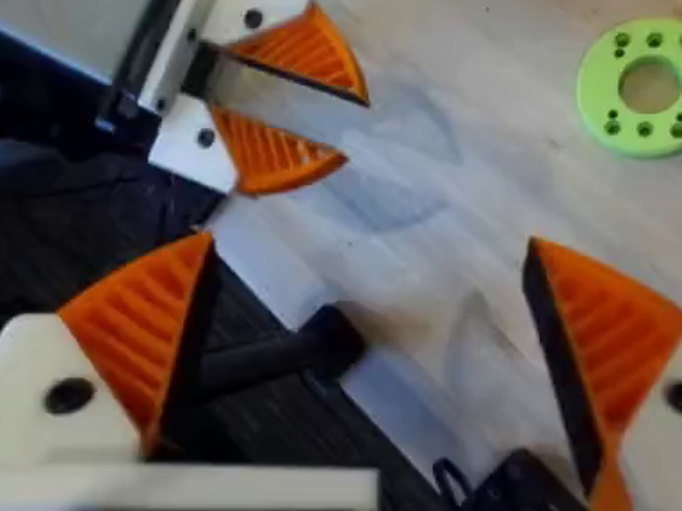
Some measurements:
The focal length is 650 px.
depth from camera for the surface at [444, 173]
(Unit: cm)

The depth is 46.9 centimeters.

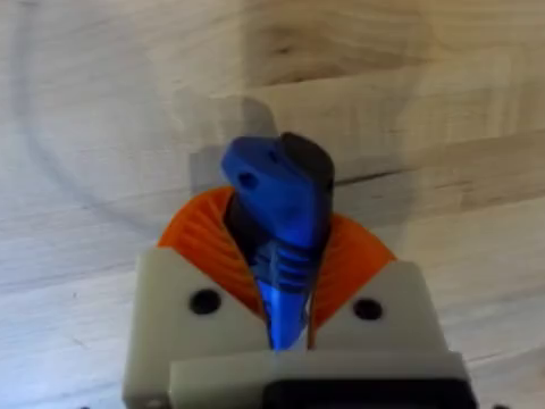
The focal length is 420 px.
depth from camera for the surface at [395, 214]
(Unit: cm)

The depth is 24.8 centimeters.

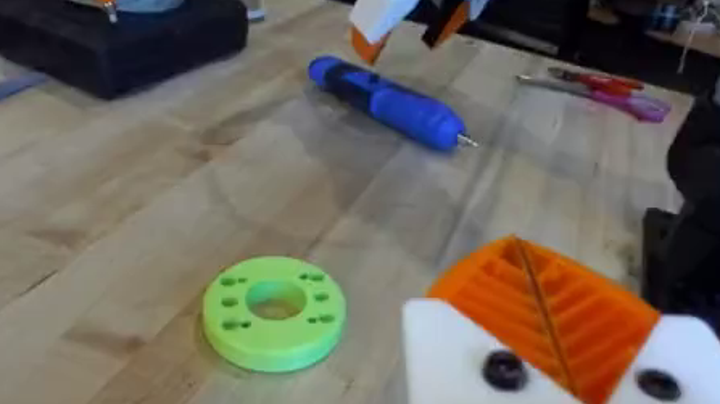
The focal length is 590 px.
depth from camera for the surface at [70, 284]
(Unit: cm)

The depth is 38.5 centimeters.

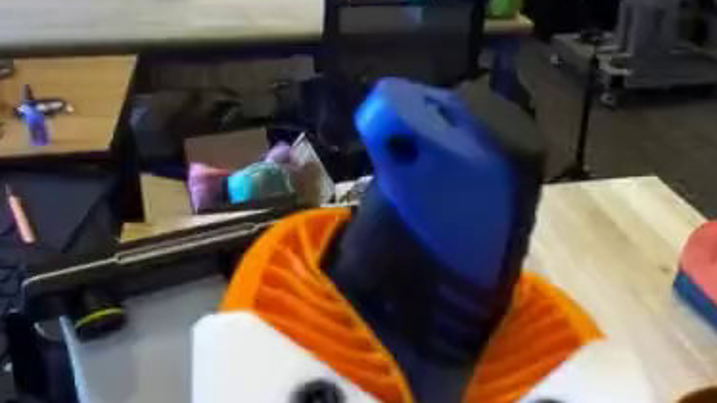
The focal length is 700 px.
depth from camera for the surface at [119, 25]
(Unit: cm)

The depth is 223.3 centimeters.

